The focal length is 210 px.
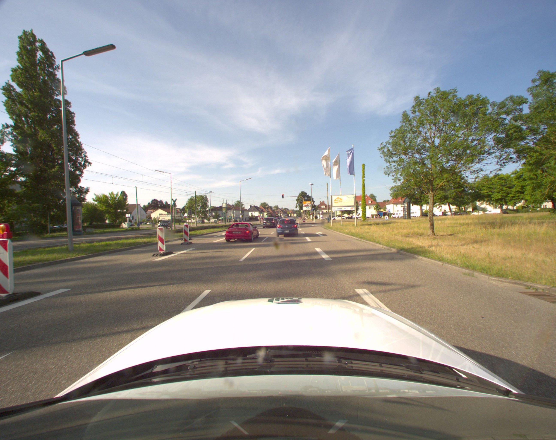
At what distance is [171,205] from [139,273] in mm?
28337

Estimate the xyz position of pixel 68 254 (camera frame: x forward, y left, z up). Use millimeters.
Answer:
(8401, 8617, -1409)

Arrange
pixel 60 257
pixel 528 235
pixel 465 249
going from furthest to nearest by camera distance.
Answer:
pixel 528 235 > pixel 465 249 > pixel 60 257

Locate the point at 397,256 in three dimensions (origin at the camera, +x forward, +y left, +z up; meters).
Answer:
(8.00, -4.44, -1.43)

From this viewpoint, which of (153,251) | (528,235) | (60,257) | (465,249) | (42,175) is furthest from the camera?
(42,175)

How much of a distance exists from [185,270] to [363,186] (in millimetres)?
42090

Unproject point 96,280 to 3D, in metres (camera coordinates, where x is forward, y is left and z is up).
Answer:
(5.28, 4.69, -1.54)

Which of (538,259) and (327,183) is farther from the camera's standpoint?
(327,183)

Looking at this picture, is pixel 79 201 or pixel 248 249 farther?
pixel 79 201

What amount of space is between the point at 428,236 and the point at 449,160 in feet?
17.0

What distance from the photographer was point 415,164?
14.5 m

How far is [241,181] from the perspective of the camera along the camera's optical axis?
39113 mm

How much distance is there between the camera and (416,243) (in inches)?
407

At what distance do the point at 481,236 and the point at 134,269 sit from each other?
1717 centimetres

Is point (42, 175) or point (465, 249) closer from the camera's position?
point (465, 249)

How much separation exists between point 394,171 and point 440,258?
1168 cm

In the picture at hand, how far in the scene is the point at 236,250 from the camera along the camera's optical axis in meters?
9.85

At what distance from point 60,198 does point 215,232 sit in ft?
95.1

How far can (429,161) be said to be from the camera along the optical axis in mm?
11999

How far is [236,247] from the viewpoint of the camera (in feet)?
36.1

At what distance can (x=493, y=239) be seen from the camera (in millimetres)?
11017

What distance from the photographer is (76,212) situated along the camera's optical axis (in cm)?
2907

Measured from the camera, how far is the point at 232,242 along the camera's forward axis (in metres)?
13.2
